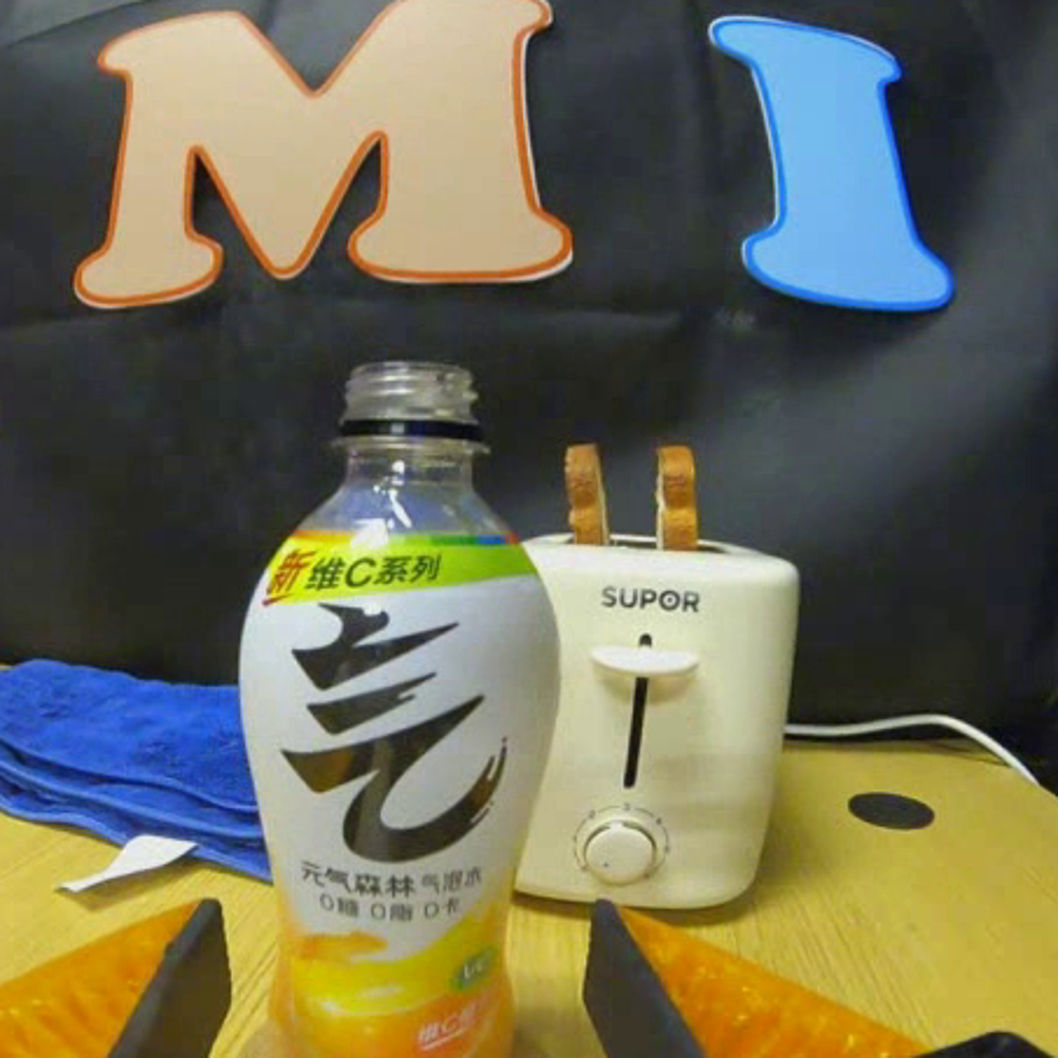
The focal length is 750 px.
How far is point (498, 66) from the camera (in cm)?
50.8
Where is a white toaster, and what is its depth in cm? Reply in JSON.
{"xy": [678, 617], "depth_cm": 25.9}
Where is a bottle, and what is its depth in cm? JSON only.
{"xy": [398, 636], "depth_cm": 12.3}
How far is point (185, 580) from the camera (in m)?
0.66
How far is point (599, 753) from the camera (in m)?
0.27
